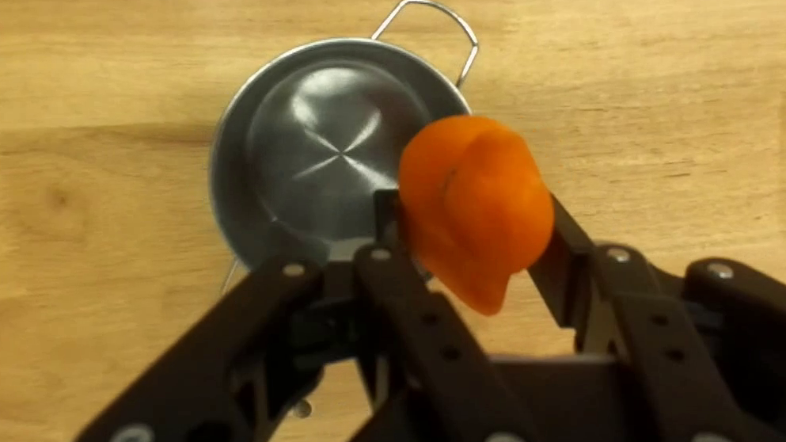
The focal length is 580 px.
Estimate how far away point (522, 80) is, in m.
0.268
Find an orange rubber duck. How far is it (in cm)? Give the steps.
Pixel: (482, 204)
Opposite edges: (404, 151), (540, 256)
Size in the image = sqrt((540 - 404)^2 + (256 - 151)^2) = 172 px
Physical size: about 4.4 cm
Depth = focal length * physical size / size in the image = 580 * 4.4 / 172 = 14.8 cm
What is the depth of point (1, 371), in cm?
27.5
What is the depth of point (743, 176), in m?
0.283
